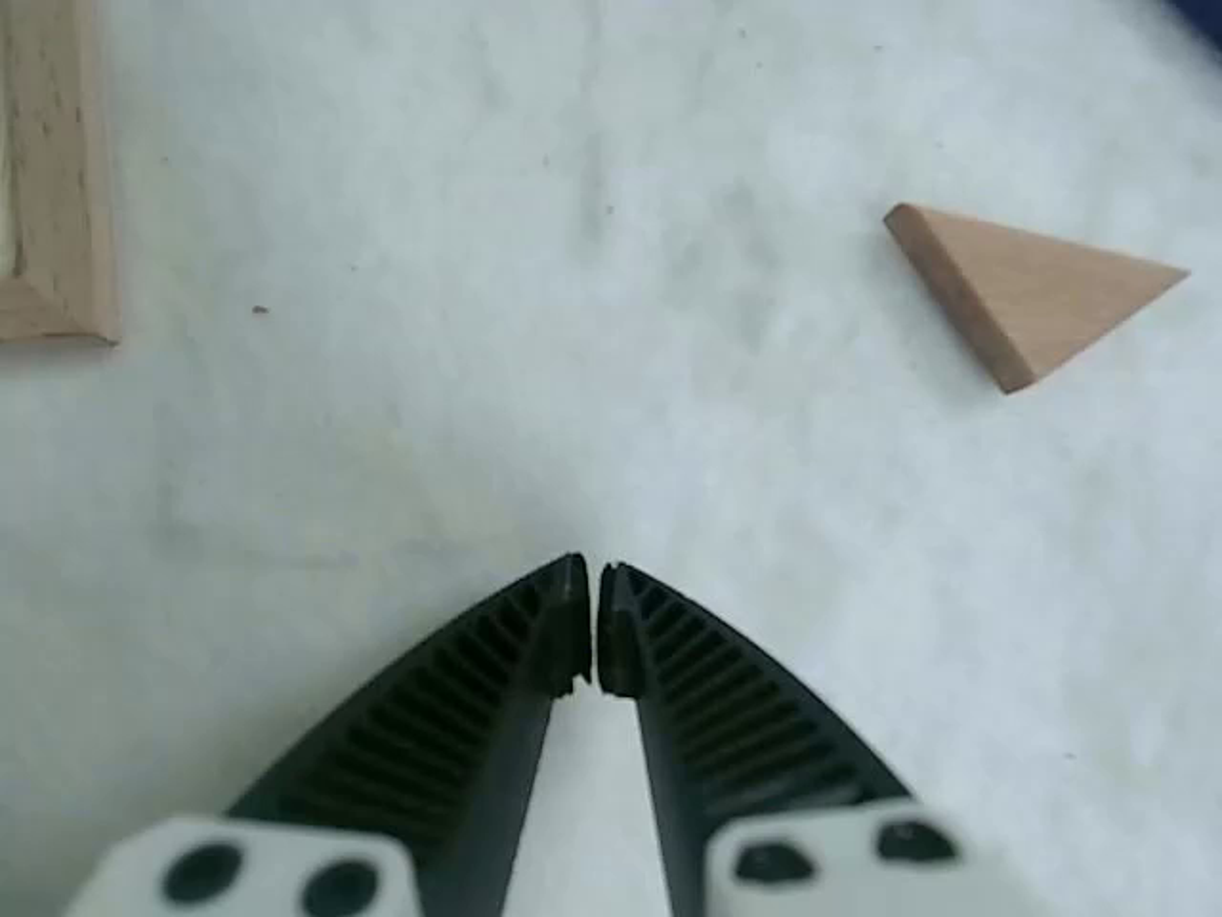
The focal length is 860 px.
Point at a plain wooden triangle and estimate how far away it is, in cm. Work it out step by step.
Location: (1030, 287)
Endpoints: (1002, 387), (1039, 233)
Size in pixels = sqrt((1039 - 1002)^2 + (387 - 233)^2) = 158 px
Actual size ≈ 2.8 cm
Depth = focal length * actual size / size in pixels = 860 * 2.8 / 158 = 15.2 cm
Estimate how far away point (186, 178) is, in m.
0.146
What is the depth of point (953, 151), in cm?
15.8
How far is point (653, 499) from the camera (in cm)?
14.8
